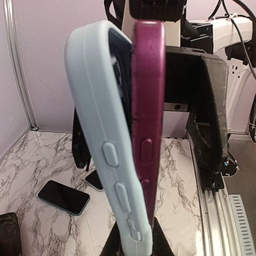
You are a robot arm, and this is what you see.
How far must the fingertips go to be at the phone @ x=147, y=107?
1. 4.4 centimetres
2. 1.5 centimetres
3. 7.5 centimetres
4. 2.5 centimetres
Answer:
3
